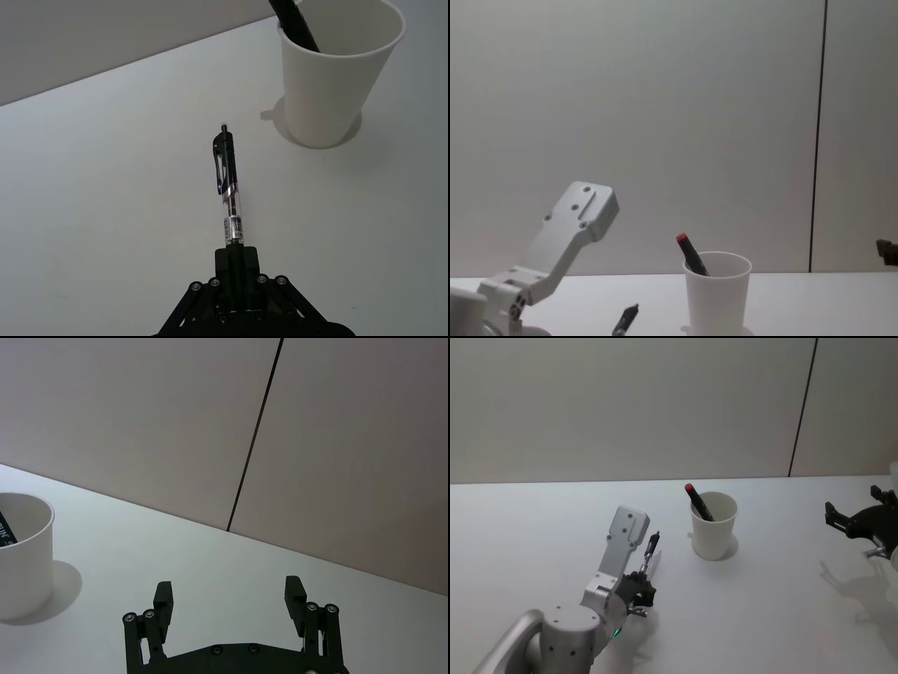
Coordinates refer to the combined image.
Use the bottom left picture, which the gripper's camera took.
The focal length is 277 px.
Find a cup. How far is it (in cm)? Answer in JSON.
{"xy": [23, 555], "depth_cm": 24.3}
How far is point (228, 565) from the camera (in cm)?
42.8
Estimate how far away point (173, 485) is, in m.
0.468
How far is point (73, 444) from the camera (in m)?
0.461
